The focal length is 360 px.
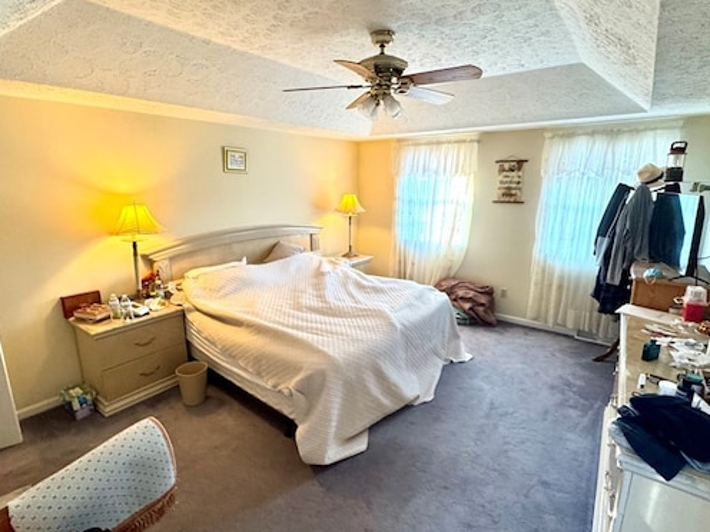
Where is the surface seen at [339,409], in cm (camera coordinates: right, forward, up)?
(-9, 221, -87)

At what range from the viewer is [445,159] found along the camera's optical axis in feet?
15.2

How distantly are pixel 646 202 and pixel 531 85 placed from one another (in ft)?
4.43

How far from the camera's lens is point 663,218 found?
296 centimetres

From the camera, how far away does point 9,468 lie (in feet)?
7.07

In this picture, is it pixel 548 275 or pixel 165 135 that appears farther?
pixel 548 275

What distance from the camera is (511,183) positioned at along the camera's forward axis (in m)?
4.23

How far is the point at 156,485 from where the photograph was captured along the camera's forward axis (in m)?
1.33

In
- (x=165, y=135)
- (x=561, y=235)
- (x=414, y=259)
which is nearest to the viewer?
(x=165, y=135)

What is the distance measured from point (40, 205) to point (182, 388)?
1.67 m

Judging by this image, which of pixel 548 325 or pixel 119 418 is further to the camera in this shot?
pixel 548 325

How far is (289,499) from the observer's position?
6.46 feet

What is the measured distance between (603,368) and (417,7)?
339 centimetres

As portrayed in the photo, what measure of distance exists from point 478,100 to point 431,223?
1698 millimetres

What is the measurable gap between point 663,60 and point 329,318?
2435 mm

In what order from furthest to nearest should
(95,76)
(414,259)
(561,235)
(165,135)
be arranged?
(414,259)
(561,235)
(165,135)
(95,76)

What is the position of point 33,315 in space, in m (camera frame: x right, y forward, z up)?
(-2.34, 2.61, -0.36)

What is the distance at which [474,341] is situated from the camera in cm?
400

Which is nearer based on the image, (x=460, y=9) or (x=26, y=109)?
(x=460, y=9)

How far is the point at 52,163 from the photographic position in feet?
8.44

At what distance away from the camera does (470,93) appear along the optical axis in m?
3.48

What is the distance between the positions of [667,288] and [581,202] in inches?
62.8

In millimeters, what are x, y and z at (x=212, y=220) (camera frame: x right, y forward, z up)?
(-1443, 3636, 458)
